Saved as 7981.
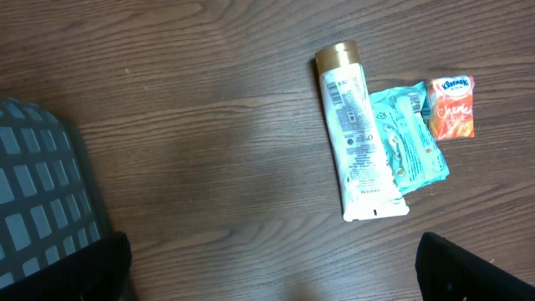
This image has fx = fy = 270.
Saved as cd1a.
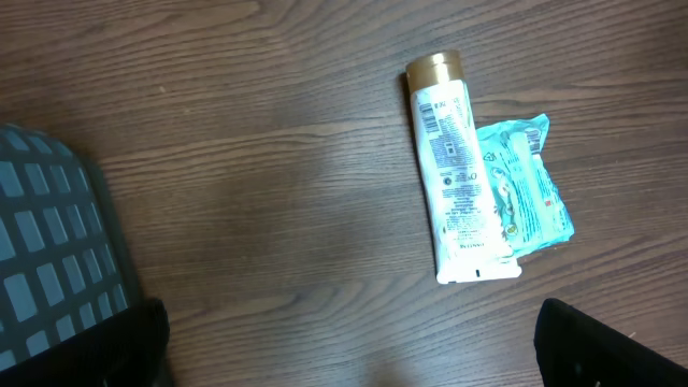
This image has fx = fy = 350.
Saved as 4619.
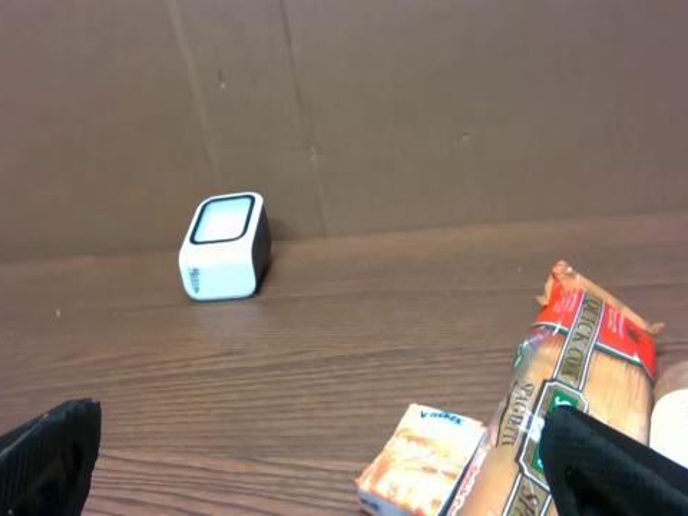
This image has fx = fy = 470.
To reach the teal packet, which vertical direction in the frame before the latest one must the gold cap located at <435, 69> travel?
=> Down
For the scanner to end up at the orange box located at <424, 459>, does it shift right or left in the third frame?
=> Right
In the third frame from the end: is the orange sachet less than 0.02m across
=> No
